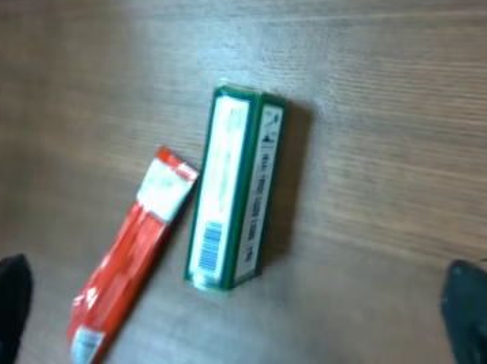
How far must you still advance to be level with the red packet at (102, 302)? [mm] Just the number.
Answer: 114
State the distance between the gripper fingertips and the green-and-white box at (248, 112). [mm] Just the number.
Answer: 109
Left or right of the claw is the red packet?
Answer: left
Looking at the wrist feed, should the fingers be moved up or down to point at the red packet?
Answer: down
